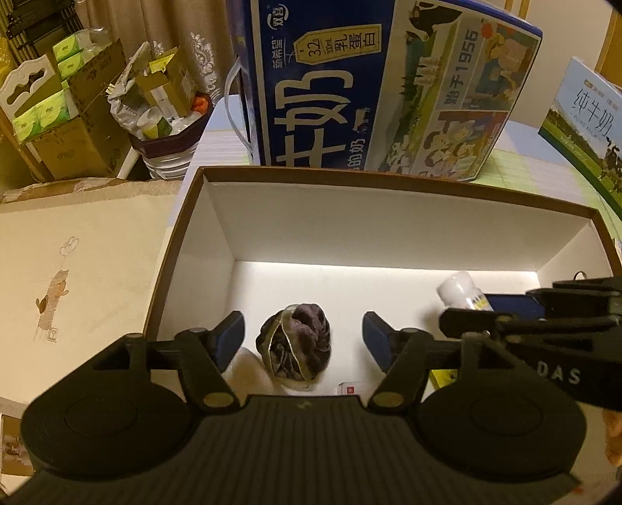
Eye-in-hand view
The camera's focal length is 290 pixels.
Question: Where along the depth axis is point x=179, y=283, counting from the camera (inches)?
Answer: 6 in.

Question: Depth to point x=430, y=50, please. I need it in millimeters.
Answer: 159 mm.

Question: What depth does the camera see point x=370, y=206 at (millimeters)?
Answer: 190 mm.

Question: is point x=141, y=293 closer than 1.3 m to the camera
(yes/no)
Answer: Yes.

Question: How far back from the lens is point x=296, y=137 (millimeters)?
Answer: 202 mm.

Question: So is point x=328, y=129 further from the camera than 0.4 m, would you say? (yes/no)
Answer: No.

